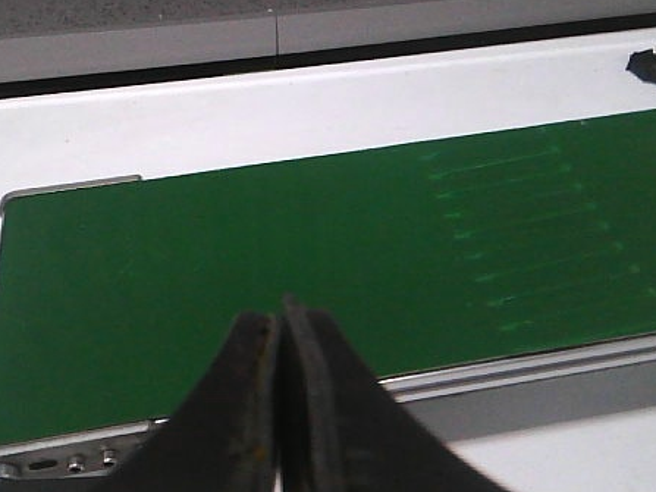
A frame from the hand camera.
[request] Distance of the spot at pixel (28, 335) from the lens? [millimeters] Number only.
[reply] 338
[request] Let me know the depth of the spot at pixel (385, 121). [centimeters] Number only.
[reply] 55.4
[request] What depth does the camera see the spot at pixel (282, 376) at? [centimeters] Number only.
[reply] 11.0
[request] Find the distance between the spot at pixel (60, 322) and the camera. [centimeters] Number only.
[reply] 34.4
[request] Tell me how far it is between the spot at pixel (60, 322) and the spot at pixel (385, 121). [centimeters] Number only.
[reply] 30.3
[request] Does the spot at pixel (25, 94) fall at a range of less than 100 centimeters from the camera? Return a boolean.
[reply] true
